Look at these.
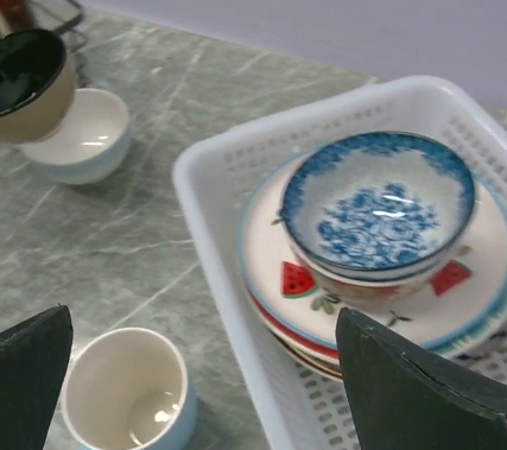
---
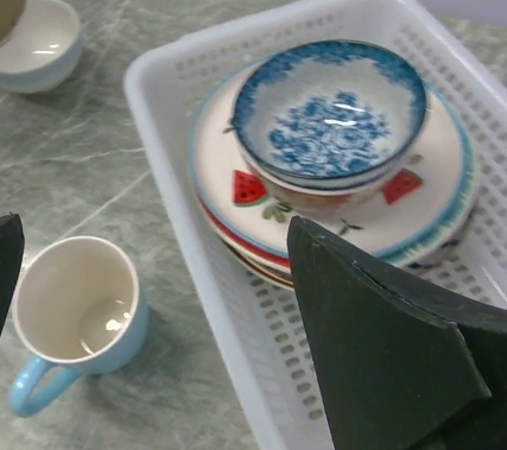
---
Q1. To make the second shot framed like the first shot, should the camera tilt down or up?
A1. up

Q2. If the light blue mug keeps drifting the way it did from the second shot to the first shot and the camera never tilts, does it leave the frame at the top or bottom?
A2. bottom

